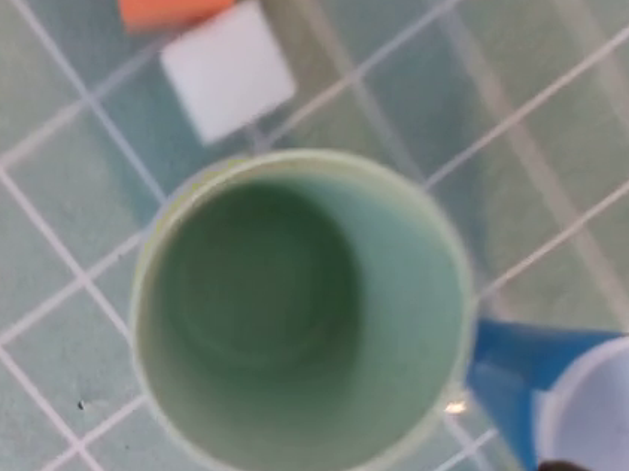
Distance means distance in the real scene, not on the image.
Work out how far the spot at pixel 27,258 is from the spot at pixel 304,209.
approx. 10.6 cm
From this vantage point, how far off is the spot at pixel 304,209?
approx. 34.2 cm
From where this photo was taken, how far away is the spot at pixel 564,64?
approx. 36.4 cm
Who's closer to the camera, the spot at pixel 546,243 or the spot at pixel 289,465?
the spot at pixel 289,465
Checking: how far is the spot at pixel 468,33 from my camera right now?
approx. 35.6 cm
